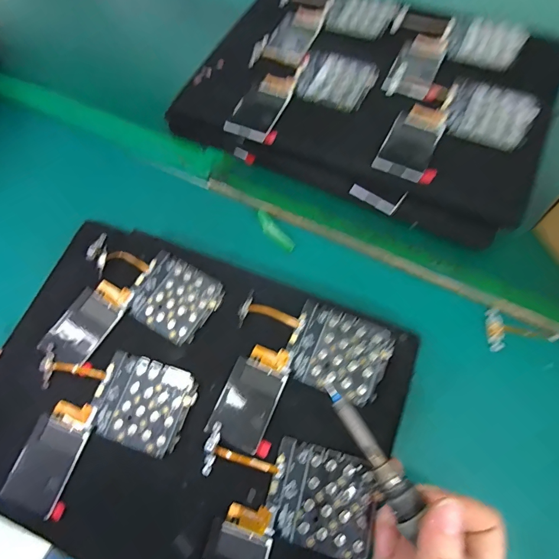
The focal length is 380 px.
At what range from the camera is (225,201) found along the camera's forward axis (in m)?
0.400

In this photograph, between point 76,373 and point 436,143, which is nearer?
point 76,373

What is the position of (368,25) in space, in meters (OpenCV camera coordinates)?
(0.099, -0.283, 0.423)

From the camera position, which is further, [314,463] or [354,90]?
[354,90]

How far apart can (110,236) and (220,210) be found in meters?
0.113

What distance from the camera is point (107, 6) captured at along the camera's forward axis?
0.696m

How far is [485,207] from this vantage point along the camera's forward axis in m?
0.322

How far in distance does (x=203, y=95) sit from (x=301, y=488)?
38.3 centimetres

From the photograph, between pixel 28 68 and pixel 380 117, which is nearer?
pixel 380 117

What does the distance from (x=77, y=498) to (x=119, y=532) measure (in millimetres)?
41

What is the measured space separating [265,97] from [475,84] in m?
0.205

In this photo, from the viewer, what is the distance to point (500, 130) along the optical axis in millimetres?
345

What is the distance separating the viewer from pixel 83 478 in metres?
0.287

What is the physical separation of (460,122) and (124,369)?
37.1cm

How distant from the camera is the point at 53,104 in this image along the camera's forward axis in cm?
48.3

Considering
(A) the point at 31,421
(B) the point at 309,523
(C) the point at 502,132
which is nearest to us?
(B) the point at 309,523

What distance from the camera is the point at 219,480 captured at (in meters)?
0.280

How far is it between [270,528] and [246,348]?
128mm

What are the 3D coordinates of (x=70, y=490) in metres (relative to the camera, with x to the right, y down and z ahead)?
(-0.156, 0.157, 0.284)

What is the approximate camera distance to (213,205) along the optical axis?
40.4cm

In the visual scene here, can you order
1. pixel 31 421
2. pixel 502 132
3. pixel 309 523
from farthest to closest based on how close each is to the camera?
pixel 502 132, pixel 31 421, pixel 309 523

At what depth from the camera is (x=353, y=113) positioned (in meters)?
0.369

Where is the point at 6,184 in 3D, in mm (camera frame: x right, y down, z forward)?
(-354, -123, 491)
